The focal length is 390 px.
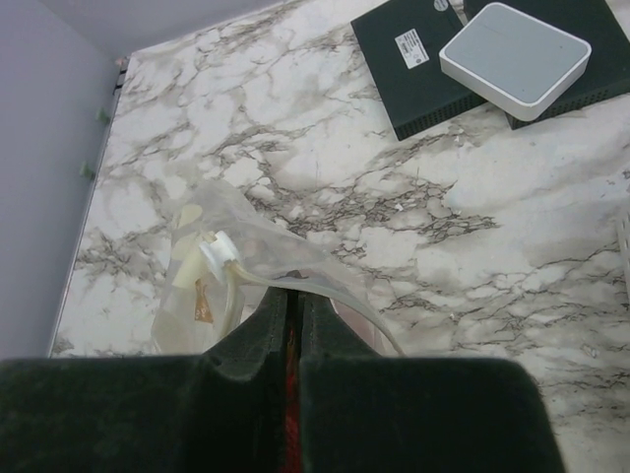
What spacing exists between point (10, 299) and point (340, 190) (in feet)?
1.576

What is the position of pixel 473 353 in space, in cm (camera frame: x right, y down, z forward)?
(12.8, 9.4, 31.6)

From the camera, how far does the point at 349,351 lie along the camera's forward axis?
79mm

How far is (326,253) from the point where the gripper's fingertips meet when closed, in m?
0.243

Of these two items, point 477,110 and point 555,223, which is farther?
point 477,110

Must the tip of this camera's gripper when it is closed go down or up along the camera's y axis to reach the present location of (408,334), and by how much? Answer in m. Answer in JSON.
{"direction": "down", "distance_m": 0.065}

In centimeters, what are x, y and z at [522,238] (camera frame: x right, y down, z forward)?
(17.4, 0.0, 32.6)

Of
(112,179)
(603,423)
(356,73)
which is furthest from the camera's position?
(112,179)

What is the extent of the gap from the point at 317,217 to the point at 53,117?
471 mm

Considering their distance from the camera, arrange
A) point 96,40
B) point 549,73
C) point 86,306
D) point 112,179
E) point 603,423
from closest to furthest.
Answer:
point 603,423
point 549,73
point 86,306
point 112,179
point 96,40

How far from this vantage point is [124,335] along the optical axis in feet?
1.547

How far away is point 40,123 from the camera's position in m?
0.568

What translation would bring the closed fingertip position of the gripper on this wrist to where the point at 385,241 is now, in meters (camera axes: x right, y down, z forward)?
(0.071, -0.017, 0.224)

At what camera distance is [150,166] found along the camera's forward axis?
0.541 meters

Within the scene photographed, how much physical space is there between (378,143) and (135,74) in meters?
0.452

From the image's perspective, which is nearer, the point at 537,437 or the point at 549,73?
the point at 537,437

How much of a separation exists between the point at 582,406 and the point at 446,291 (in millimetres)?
126

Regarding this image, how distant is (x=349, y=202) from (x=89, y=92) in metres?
0.524

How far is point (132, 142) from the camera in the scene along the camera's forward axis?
573 mm

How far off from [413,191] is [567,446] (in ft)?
0.778

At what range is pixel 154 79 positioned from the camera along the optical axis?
23.51 inches

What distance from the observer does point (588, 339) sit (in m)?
0.288

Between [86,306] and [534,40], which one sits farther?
[86,306]

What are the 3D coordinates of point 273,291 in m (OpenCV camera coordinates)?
(-0.015, 0.018, 0.132)

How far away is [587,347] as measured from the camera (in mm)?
287

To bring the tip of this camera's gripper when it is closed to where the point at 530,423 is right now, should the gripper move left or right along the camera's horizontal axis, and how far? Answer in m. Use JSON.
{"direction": "right", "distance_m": 0.022}

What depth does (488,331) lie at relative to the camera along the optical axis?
316mm
